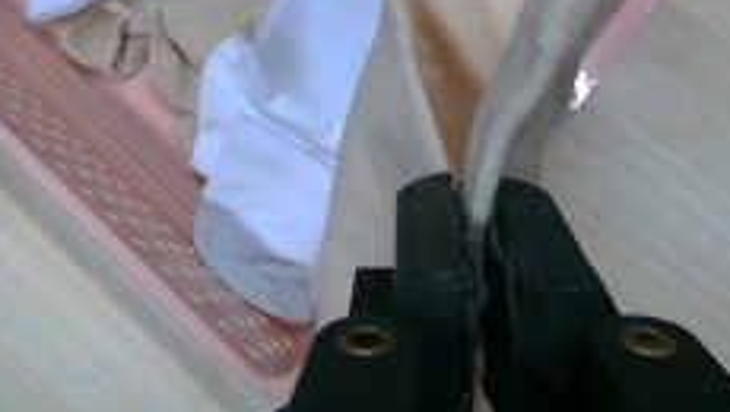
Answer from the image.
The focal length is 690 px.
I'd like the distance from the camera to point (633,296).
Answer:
307 mm
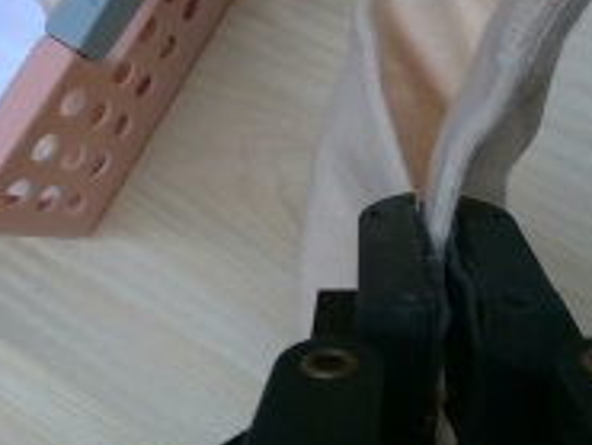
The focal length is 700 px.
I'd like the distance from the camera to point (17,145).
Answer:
175 mm
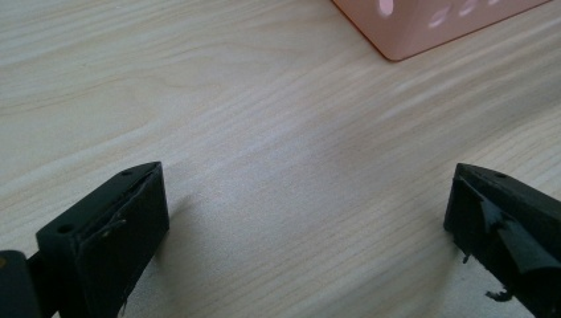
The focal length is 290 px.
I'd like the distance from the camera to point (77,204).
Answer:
63 mm
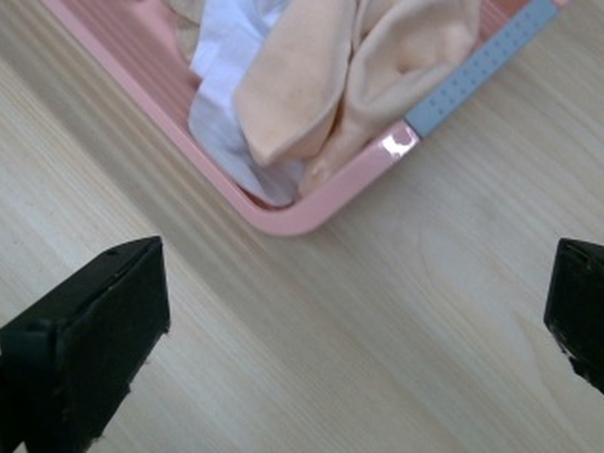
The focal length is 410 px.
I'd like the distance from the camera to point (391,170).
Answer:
228 mm
